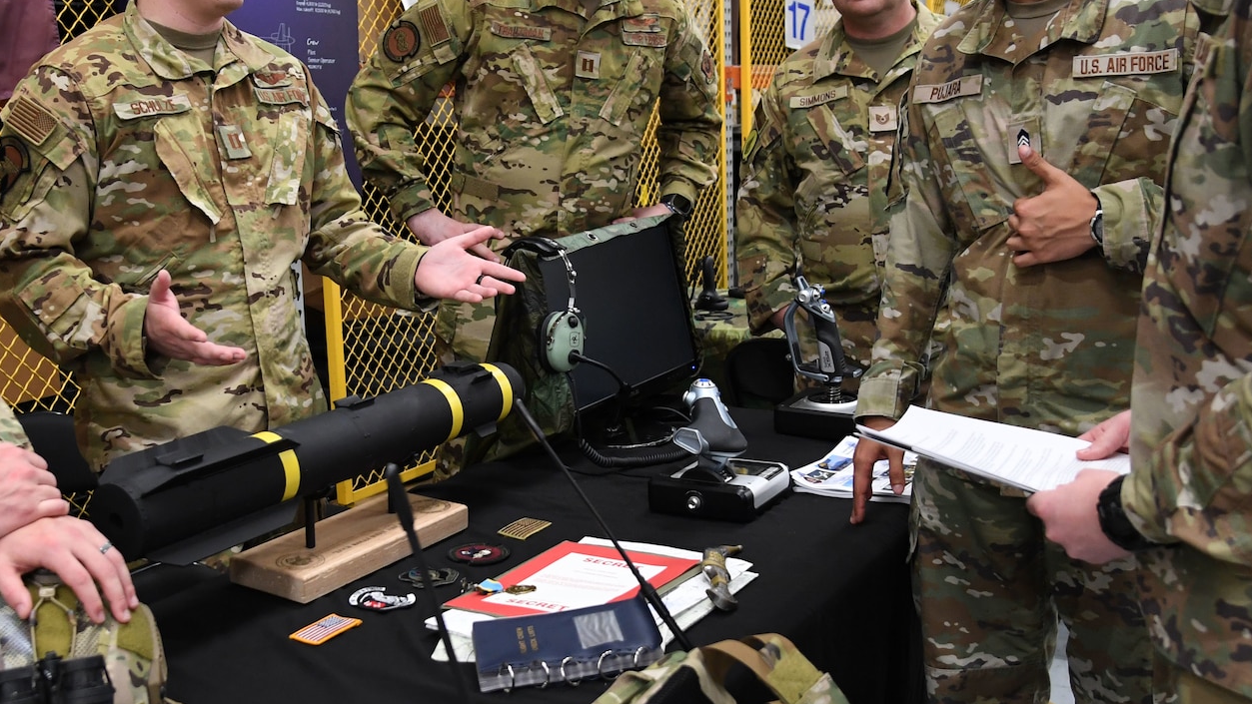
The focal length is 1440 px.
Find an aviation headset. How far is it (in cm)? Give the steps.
Location: (560, 323)
Opposite edges: (548, 237), (568, 370)
Span in the image = √((568 - 548)² + (370 - 237)²) = 134 px
Physical span ≈ 18.4 cm
Distance from the camera = focal length × physical span / span in the image = 1440 × 18.4 / 134 = 197.7 cm
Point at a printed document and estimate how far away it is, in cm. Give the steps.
Location: (995, 448)
Opposite edges: (877, 432), (1125, 470)
Span in the image = √((1125 - 877)² + (470 - 432)²) = 251 px
Physical span ≈ 25.7 cm
Distance from the camera = focal length × physical span / span in the image = 1440 × 25.7 / 251 = 147.4 cm
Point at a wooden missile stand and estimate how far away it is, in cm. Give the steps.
Location: (340, 546)
Opposite edges: (228, 576), (468, 506)
Span in the image = √((468 - 228)² + (576 - 506)²) = 250 px
Physical span ≈ 27.7 cm
Distance from the camera = focal length × physical span / span in the image = 1440 × 27.7 / 250 = 159.6 cm
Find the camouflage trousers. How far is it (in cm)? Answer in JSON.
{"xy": [1009, 680], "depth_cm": 168.1}
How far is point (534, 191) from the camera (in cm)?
266.3
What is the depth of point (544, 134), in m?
2.650
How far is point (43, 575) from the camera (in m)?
1.268
